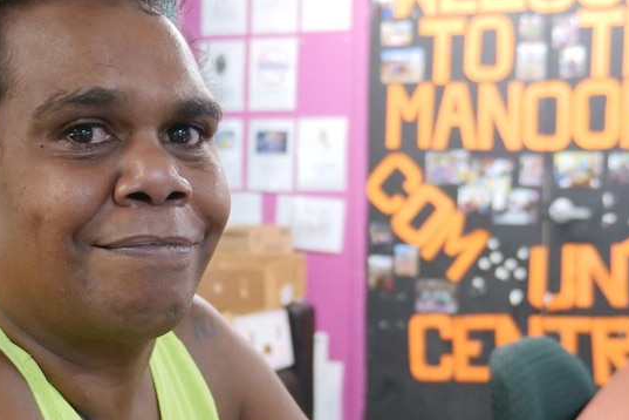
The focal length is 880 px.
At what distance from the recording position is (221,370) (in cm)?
117

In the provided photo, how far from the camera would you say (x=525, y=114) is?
425 cm

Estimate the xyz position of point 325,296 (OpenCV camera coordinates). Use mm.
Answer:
(54, 444, 4561)

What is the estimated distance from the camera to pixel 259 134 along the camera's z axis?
4.65 meters

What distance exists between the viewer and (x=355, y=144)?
4.50 m

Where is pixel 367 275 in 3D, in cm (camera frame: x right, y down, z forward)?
(26, 33, 448)

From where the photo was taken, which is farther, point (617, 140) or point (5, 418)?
point (617, 140)

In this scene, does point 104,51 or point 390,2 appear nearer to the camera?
point 104,51

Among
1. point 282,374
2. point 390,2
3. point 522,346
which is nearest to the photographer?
point 522,346

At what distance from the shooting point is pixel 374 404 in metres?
4.46

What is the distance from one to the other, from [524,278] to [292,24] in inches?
67.7

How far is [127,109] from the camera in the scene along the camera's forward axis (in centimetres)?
86

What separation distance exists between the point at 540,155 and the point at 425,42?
0.77m

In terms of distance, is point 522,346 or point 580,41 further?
point 580,41

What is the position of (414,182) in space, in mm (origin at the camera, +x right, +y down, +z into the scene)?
(486, -133, 4402)

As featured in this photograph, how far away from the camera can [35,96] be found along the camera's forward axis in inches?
33.4

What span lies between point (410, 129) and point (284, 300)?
1070mm

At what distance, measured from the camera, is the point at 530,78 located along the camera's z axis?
424 cm

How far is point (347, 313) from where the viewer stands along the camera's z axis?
4.51 m

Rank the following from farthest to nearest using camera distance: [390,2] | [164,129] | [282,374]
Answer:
1. [390,2]
2. [282,374]
3. [164,129]

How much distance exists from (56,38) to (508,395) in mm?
1451

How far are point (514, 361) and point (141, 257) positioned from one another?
145 centimetres

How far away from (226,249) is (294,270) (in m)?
0.35
